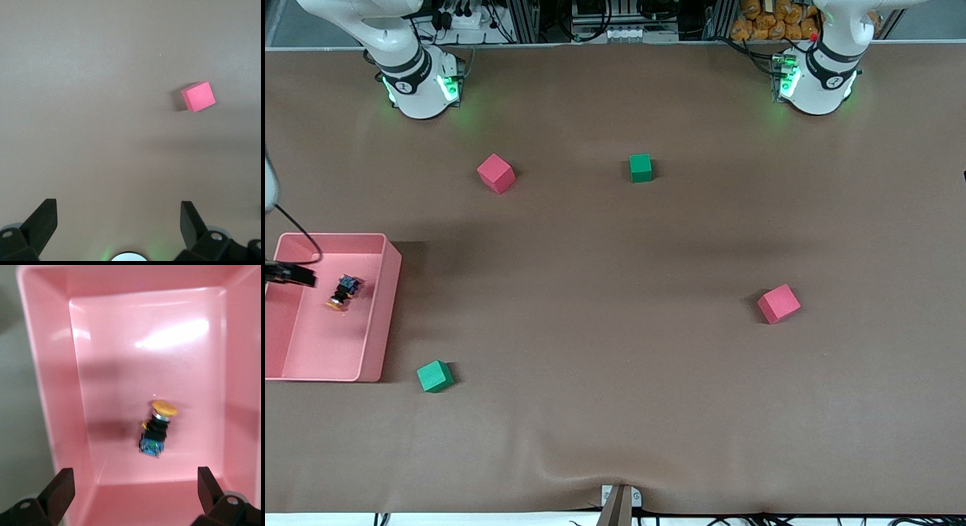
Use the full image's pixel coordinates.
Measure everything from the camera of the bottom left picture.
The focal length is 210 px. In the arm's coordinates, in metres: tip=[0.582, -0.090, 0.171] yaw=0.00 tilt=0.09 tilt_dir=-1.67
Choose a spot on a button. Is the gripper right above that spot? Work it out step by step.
Button: at (156, 428)
Going straight down, the gripper lands at: (143, 411)
Gap right in the picture ≈ 0.021 m
Gap up in the picture ≈ -0.018 m
Picture right, in the arm's axes = (cos(yaw), sin(yaw)) = (cos(0.00), sin(0.00)) = (1.000, 0.000)
Picture up, in the arm's axes = (-sin(yaw), cos(yaw)) = (0.000, 1.000)
Move = gap right * picture right + gap up * picture up = 0.021 * (1.000, 0.000) + (-0.018) * (0.000, 1.000) = (0.021, -0.018) m
Target = tip + move = (0.582, -0.090) + (0.021, -0.018) = (0.603, -0.108) m
Distance to move = sqrt(0.021^2 + (-0.018)^2) = 0.028 m
Lined up (within 0.02 m)? 0.028 >= 0.02, so no
